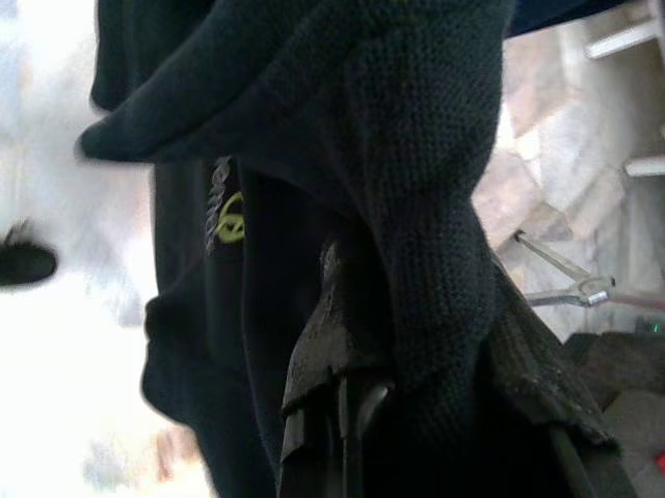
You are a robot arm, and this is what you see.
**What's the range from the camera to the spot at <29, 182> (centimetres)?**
Approximately 59.5 cm.

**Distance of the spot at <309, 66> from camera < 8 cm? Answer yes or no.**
Yes.

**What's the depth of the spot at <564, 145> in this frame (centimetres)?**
Approximately 106.4 cm.

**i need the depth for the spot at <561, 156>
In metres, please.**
Approximately 1.061 m.

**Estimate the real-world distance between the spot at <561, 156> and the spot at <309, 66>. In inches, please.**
Approximately 46.5 in.

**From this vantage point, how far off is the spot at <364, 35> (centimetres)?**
Approximately 5.5 cm.

